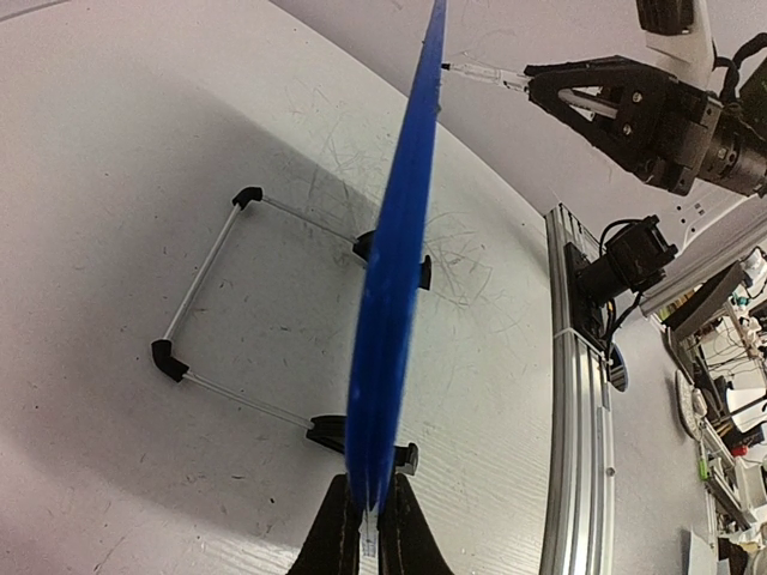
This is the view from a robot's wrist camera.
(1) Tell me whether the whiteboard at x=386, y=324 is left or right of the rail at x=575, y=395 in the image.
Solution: left
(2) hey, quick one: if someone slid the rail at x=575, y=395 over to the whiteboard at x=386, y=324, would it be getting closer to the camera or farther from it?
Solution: closer
